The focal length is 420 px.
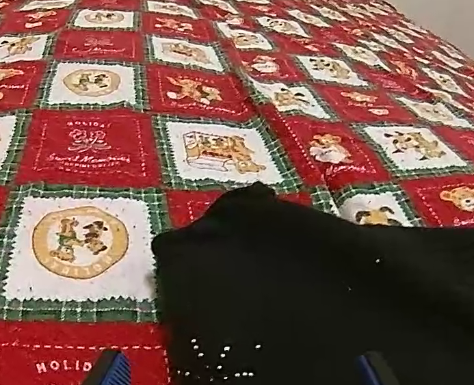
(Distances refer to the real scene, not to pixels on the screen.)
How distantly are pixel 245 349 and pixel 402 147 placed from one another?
0.254 m

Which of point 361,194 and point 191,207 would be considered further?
point 361,194

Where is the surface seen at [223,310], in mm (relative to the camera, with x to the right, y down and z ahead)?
(-5, 45, 156)

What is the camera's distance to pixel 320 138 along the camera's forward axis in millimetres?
336

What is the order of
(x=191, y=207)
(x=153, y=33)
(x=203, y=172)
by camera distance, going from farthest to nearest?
(x=153, y=33) → (x=203, y=172) → (x=191, y=207)

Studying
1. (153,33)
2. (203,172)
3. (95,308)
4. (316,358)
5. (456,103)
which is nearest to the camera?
(316,358)

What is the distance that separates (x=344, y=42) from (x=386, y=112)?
285 mm

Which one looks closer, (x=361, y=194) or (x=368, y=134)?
(x=361, y=194)

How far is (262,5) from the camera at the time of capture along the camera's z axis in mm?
740

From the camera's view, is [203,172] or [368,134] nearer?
[203,172]

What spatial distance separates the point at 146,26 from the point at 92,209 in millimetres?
342

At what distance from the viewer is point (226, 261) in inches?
6.89

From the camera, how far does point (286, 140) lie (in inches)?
12.15

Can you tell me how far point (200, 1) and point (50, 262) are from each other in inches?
23.13

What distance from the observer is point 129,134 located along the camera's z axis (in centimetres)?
29.6

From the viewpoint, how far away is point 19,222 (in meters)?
0.206

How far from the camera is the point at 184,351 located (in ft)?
0.477

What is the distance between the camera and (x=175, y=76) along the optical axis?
38.7cm

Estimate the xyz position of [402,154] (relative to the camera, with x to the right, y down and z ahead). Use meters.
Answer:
(0.135, -0.034, 0.325)

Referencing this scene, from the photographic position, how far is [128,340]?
0.545 ft

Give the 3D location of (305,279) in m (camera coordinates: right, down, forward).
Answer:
(0.027, 0.035, 0.166)

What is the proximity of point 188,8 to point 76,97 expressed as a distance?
1.206 feet

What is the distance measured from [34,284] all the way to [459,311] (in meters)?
0.192
